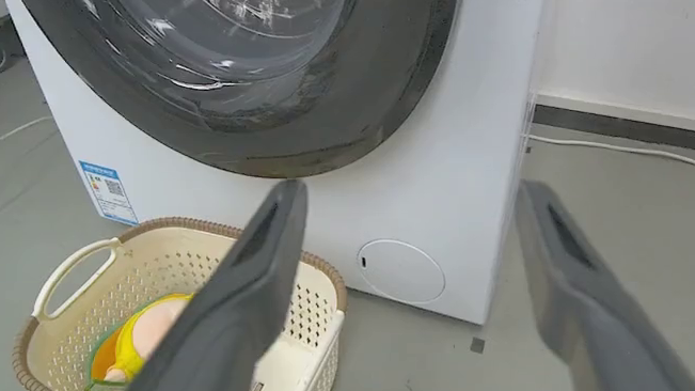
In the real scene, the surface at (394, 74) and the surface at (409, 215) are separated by 201 millimetres, point to point.
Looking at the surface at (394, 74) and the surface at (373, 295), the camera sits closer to the surface at (394, 74).
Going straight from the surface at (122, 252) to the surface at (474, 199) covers 411 millimetres.
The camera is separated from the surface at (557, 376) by 629 millimetres.
